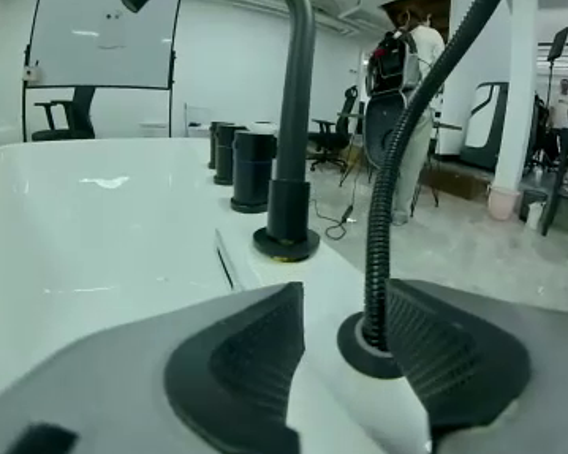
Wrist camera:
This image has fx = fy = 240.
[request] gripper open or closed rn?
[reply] It's open, with a clear gap between the two fingers.
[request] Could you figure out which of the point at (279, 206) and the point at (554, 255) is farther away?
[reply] The point at (554, 255).
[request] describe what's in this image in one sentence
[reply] A gripper is poised over the rim of a glossy white tub or basin with black fixtures and a ribbed black hose, in a room with a whiteboard, office chairs and a person wearing a backpack.
